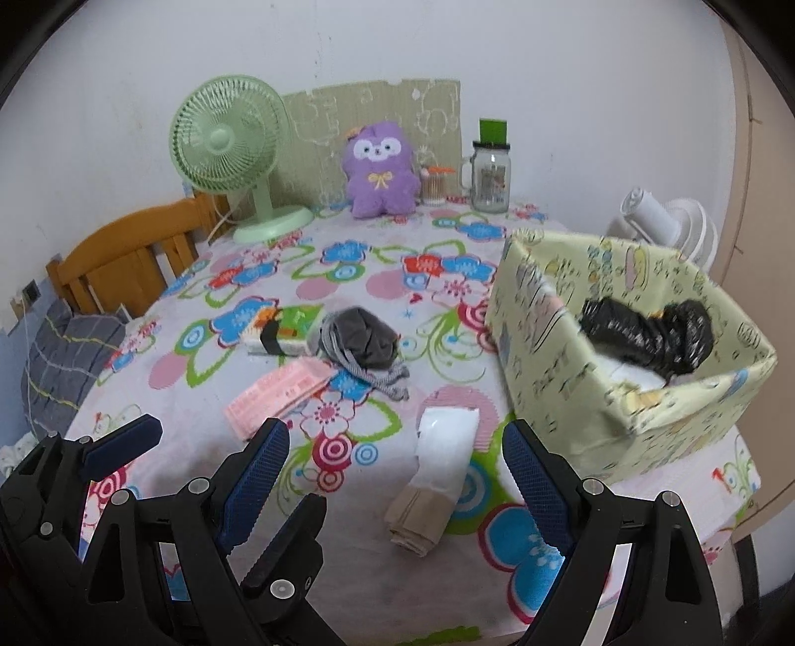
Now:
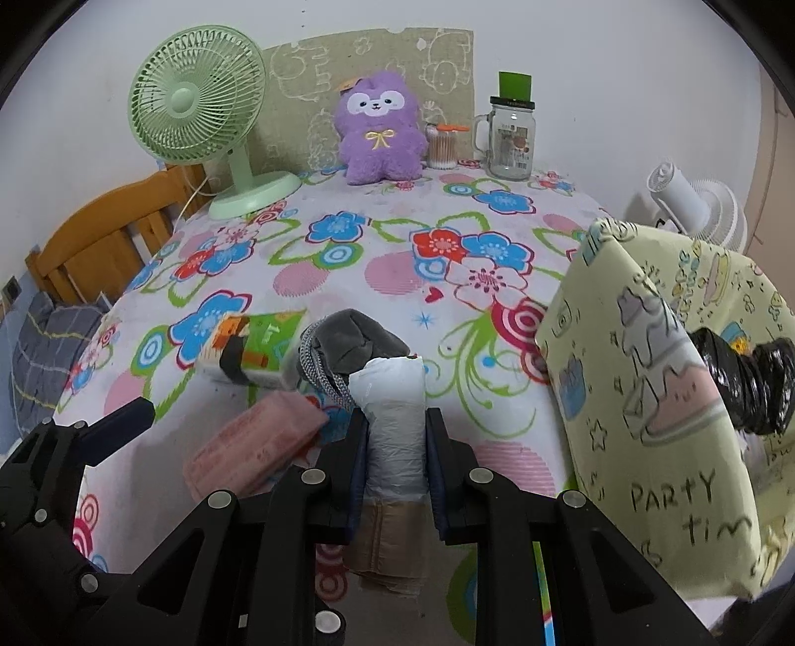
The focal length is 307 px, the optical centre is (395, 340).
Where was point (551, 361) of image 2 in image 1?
[495, 333]
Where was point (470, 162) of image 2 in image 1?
[458, 198]
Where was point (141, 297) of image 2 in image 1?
[179, 301]
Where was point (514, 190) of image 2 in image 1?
[491, 221]
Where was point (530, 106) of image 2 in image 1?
[506, 147]
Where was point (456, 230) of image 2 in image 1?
[438, 254]
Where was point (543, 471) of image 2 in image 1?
[488, 405]
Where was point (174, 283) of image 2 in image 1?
[209, 291]
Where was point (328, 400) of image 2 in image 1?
[339, 363]
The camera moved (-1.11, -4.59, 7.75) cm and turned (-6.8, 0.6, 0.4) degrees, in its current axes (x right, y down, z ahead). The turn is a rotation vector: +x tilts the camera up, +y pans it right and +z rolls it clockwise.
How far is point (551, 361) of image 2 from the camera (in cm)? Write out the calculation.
Match in image 1: (495, 333)
Lens distortion: too large to triangulate
Estimated depth: about 15.6 cm
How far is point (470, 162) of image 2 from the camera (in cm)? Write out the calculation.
Match in image 1: (458, 198)
Lens distortion: too large to triangulate
Estimated depth: about 49.5 cm
